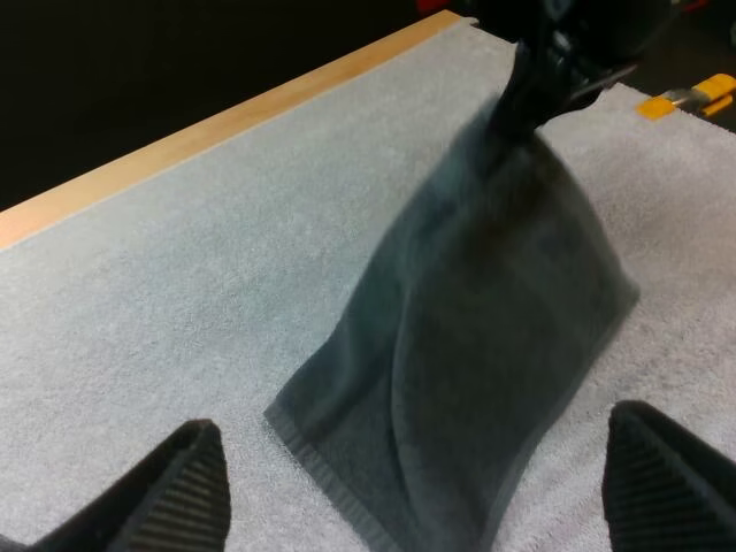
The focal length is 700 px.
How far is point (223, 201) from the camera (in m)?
0.646
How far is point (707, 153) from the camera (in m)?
0.639
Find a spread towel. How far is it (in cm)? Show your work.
Position in the image: (483, 323)
Edge pixels: (361, 277), (562, 412)
Size in pixels = sqrt((562 - 361)^2 + (412 - 277)^2) = 242 px
Physical size: about 18.4 cm
Distance from the camera = focal length * physical size / size in pixels = 700 * 18.4 / 242 = 53.2 cm
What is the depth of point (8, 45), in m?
0.729
